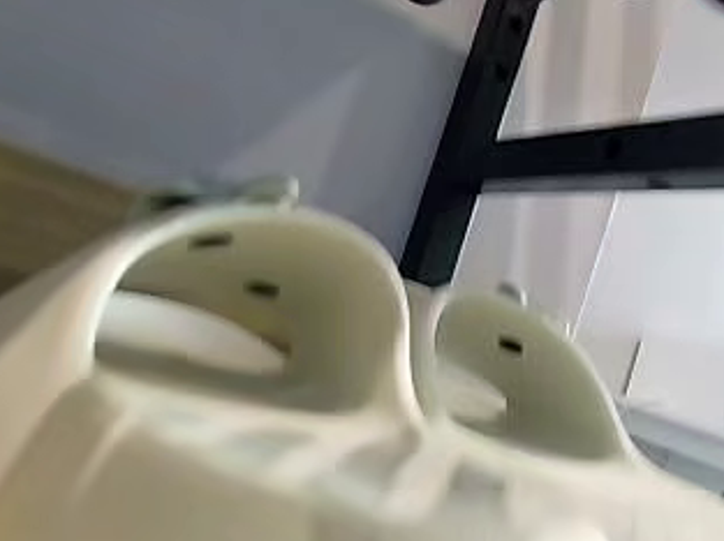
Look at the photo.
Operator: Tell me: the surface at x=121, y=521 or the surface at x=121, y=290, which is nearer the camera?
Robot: The surface at x=121, y=521.
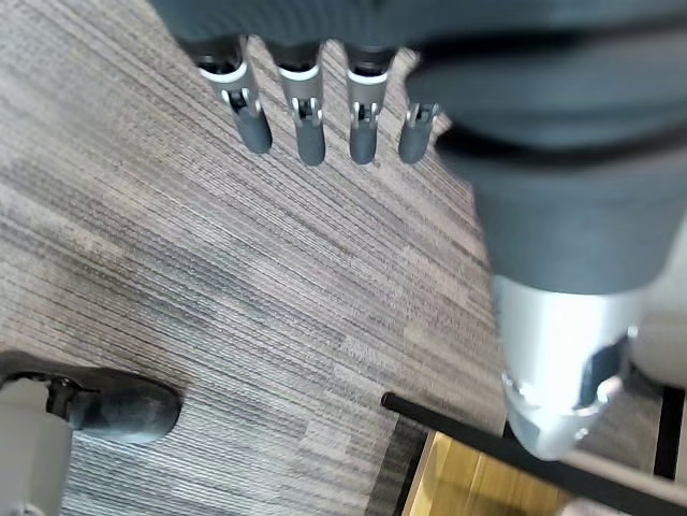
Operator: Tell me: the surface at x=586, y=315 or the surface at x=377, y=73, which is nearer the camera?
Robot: The surface at x=586, y=315.
